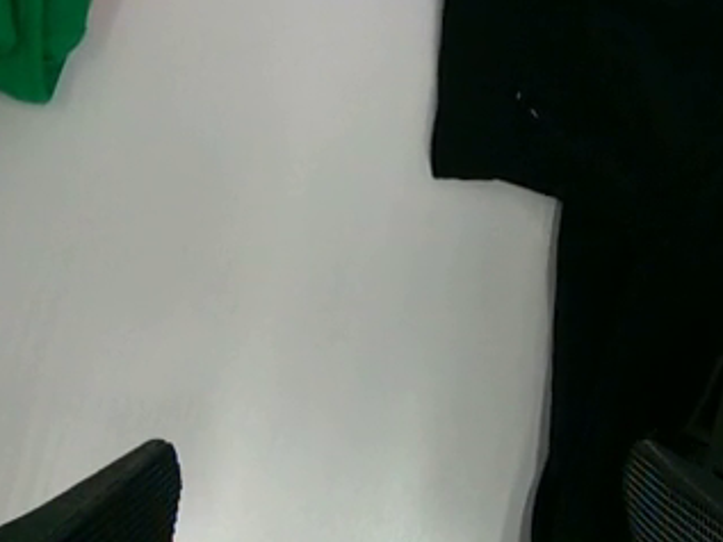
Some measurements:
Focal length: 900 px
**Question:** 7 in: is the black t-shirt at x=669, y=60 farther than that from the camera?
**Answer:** Yes.

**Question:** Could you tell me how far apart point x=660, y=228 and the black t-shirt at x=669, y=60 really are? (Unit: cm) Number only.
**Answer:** 8.7

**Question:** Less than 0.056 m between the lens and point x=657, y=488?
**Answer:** No.

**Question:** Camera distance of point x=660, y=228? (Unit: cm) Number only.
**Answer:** 44.8

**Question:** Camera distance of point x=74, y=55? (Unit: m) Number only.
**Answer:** 0.383

